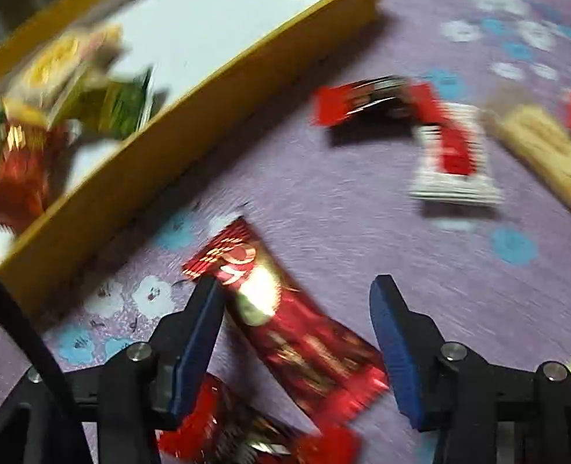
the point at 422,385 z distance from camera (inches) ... 3
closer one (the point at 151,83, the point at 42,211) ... point at 42,211
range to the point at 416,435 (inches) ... 4
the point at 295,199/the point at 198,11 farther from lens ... point at 198,11
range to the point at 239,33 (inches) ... 9
